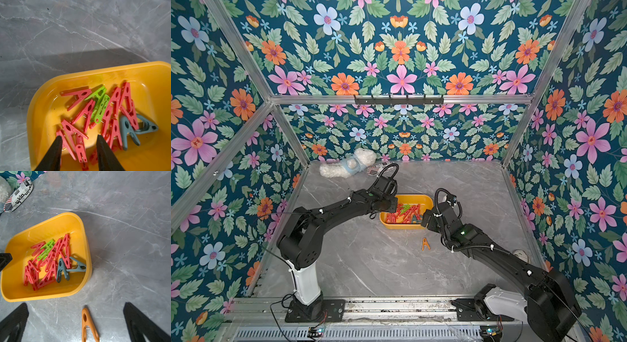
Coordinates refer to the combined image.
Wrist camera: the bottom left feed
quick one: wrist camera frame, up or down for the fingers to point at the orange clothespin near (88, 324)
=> Down
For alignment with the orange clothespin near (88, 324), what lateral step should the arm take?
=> Right: 1.2 inches
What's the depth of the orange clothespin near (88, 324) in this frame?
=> 7.6 inches
